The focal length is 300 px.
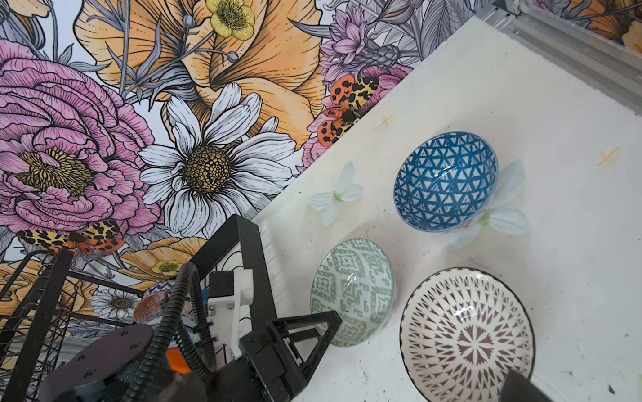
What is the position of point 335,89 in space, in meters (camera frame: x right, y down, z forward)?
(0.029, -0.183, 0.545)

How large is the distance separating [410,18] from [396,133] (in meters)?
0.178

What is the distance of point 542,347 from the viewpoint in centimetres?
25.0

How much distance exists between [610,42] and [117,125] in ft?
2.348

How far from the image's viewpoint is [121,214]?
24.49 inches

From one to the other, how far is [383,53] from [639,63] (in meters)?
0.343

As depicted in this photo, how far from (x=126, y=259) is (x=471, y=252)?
70.0 centimetres

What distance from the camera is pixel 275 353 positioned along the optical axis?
269 mm

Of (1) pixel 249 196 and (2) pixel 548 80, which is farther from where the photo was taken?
(1) pixel 249 196

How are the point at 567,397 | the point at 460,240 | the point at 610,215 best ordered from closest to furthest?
the point at 567,397 < the point at 610,215 < the point at 460,240

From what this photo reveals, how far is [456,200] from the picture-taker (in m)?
0.357

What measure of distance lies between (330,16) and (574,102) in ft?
1.139

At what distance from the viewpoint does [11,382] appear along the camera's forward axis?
36.4 cm

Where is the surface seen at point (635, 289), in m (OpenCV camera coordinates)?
(0.264, 0.069, 0.225)

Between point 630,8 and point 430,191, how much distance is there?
0.960ft

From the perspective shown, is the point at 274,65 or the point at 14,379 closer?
the point at 14,379

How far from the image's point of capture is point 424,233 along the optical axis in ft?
1.234

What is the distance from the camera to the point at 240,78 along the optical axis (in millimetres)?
502

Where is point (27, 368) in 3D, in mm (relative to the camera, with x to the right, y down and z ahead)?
(-339, 181, 381)

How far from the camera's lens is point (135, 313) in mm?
566

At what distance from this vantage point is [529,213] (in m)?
0.303

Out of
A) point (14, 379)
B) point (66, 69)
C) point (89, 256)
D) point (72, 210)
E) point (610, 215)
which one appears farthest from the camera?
point (89, 256)
